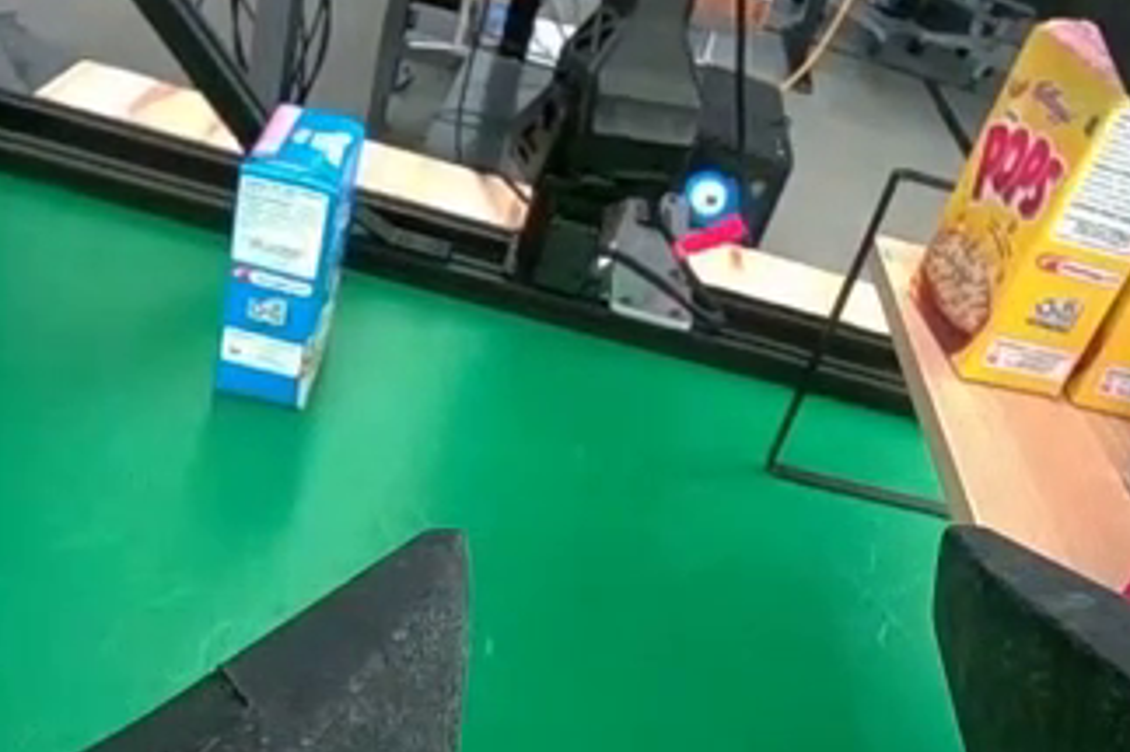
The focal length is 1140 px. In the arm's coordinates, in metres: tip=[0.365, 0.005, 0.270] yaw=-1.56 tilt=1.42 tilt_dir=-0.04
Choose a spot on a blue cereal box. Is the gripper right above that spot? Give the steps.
Blue cereal box: pixel (299, 173)
Spot straight below the gripper: below the picture
Gap right in the picture: about -0.116 m
Gap up in the picture: about 0.377 m
Picture right, in the arm's axes = (cos(yaw), sin(yaw)) = (cos(-1.56), sin(-1.56)) = (0.011, -1.000)
Picture up, in the arm's axes = (-sin(yaw), cos(yaw)) = (1.000, 0.011)
Move = gap right * picture right + gap up * picture up = -0.116 * (0.011, -1.000) + 0.377 * (1.000, 0.011) = (0.376, 0.120) m
Target = tip + move = (0.365, 0.005) + (0.376, 0.120) = (0.741, 0.125) m
Distance to move = sqrt(0.376^2 + 0.120^2) = 0.395 m
Lined up (within 0.02 m)? 0.395 >= 0.02, so no
